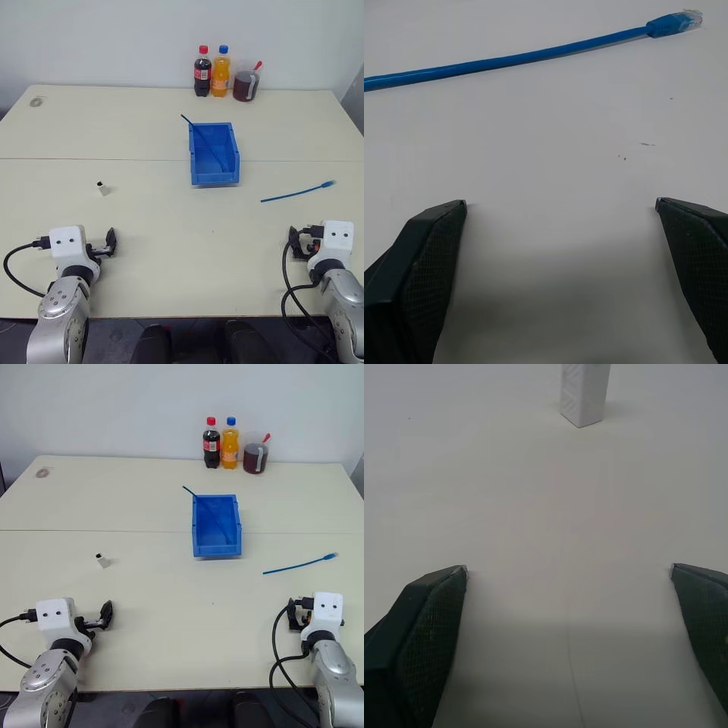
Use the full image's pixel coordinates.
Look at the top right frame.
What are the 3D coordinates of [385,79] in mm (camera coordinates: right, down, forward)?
(-70, -45, 127)

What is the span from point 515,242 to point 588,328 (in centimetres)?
3.4

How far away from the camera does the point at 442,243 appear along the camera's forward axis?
0.08m

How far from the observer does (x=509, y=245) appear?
97 mm

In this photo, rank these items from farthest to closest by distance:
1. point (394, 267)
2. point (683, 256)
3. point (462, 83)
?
point (462, 83) → point (683, 256) → point (394, 267)

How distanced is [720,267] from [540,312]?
0.05m

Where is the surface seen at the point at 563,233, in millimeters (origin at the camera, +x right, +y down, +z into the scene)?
(6, 17, 100)

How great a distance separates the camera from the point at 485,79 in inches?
5.29

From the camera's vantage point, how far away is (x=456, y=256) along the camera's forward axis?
0.09 meters

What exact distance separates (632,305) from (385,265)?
0.226 ft

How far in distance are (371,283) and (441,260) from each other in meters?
0.02

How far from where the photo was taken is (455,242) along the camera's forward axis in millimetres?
85

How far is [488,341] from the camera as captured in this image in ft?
0.27

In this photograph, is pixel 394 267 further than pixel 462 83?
No

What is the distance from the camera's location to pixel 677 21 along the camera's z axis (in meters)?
0.16

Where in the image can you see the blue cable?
[512,58]

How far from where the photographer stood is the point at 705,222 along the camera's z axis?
0.247 feet

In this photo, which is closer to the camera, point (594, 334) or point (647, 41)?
point (594, 334)
